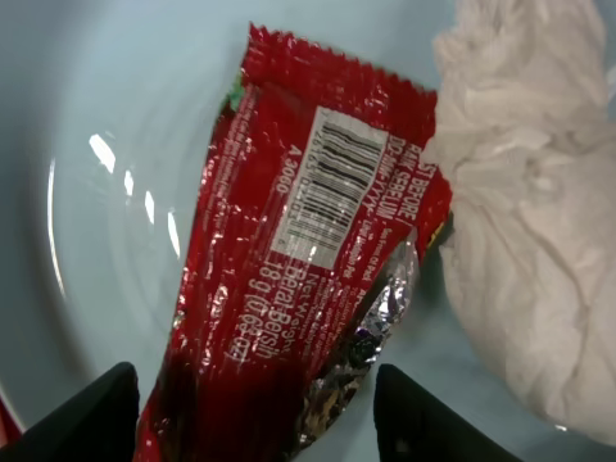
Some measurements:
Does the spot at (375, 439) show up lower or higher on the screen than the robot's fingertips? lower
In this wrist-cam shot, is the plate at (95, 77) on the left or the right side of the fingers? left
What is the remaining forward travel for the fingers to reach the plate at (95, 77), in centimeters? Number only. 4.6
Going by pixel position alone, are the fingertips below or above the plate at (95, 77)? below
